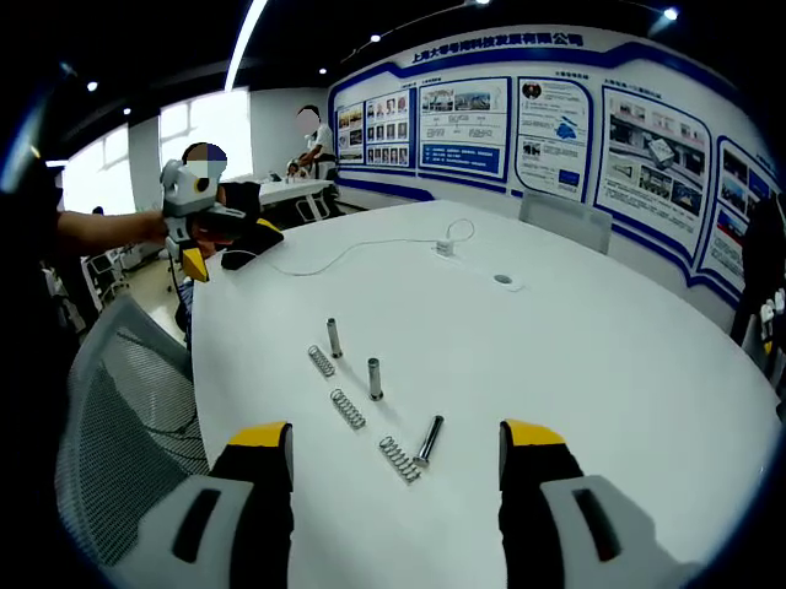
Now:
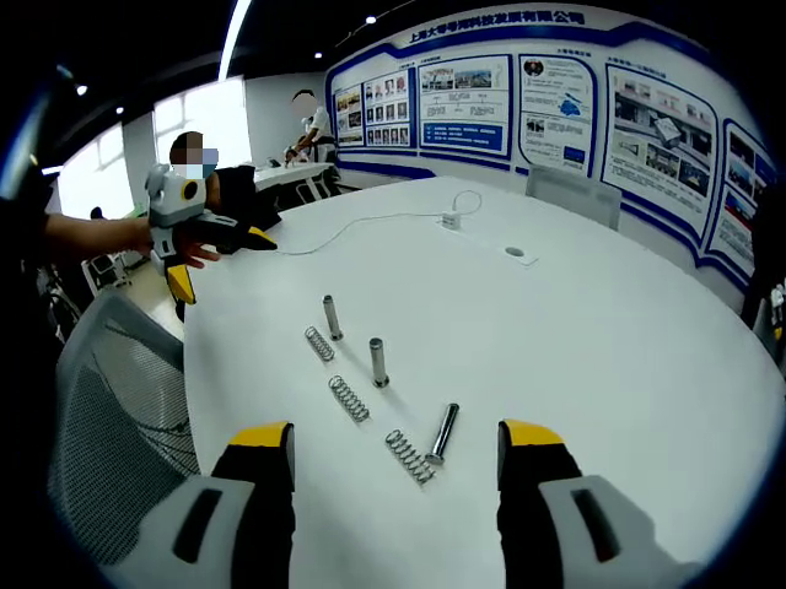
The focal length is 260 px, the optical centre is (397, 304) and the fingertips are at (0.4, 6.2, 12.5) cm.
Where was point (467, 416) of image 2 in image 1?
[449, 426]
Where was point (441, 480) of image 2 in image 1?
[426, 480]
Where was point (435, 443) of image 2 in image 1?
[421, 448]
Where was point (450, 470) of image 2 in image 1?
[434, 471]
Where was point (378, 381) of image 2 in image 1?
[374, 395]
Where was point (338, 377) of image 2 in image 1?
[338, 390]
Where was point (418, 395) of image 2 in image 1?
[409, 407]
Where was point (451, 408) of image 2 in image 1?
[436, 419]
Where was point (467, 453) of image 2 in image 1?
[449, 457]
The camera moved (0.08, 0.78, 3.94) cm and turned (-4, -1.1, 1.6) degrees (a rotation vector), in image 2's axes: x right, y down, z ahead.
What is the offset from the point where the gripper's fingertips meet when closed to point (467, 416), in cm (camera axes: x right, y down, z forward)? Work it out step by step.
In image 1: (449, 426)
Lens distortion: too large to triangulate
Depth by eye ≈ 21.9 cm
Right of the camera ≈ 6.5 cm
Down from the camera ≈ 10.4 cm
From the fingertips = (right, down, depth) − fingertips = (6.5, 10.4, 21.9) − (0.4, 6.2, 12.5) = (6.1, 4.2, 9.4) cm
Between the fingers? no
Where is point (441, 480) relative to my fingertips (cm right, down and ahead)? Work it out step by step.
In image 1: (426, 480)
Lens distortion: too large to triangulate
Depth by eye ≈ 17.2 cm
Right of the camera ≈ 3.5 cm
Down from the camera ≈ 14.2 cm
From the fingertips = (right, down, depth) − fingertips = (3.5, 14.2, 17.2) − (0.4, 6.2, 12.5) = (3.1, 8.0, 4.7) cm
Between the fingers? no
